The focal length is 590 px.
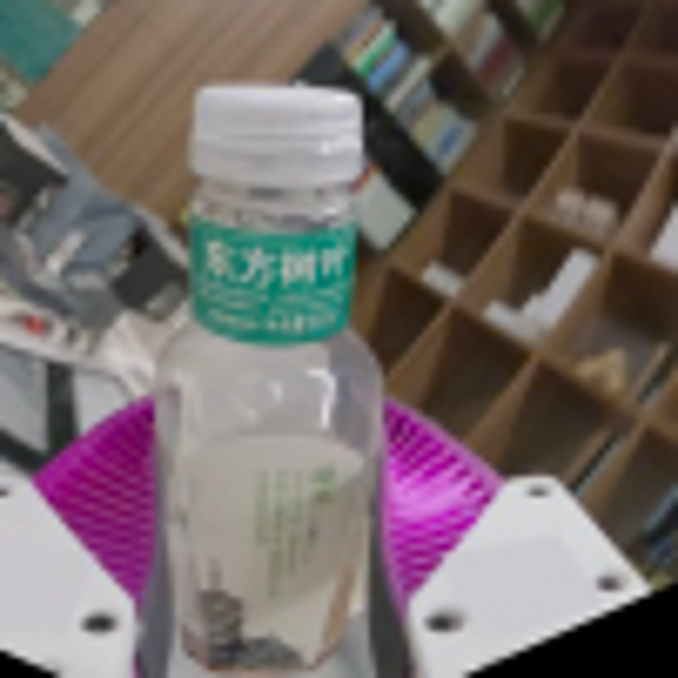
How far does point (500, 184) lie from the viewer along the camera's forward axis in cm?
296.4

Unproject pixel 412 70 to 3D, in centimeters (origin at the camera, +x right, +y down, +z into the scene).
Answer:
(37.1, -122.4, 252.0)

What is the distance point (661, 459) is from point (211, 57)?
234.6 cm

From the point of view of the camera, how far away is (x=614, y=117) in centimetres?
248.4

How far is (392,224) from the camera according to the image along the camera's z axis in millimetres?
2812

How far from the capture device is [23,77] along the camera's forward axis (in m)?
1.81

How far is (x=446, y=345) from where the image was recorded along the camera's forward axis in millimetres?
2558

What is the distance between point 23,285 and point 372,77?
2178 millimetres

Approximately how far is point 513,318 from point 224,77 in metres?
1.50

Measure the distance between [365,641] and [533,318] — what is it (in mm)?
1744

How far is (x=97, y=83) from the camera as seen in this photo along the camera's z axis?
1.92 meters

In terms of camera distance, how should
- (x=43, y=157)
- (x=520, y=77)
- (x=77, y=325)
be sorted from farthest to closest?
(x=520, y=77) > (x=77, y=325) > (x=43, y=157)

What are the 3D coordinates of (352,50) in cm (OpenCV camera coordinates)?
(8.1, -123.4, 232.6)

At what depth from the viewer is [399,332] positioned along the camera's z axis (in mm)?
3069

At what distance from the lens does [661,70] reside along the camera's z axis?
224.0 centimetres

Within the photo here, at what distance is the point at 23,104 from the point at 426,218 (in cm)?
191.7

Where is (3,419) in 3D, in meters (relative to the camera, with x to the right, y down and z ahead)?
(-0.306, 0.094, 0.488)

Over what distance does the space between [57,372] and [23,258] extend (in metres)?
0.15

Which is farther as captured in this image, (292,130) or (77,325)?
(77,325)

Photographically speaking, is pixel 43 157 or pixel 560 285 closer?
pixel 43 157

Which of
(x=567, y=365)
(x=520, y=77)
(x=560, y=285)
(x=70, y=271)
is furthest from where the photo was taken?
(x=520, y=77)

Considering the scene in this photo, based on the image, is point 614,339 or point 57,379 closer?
point 57,379

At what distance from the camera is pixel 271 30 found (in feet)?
6.95
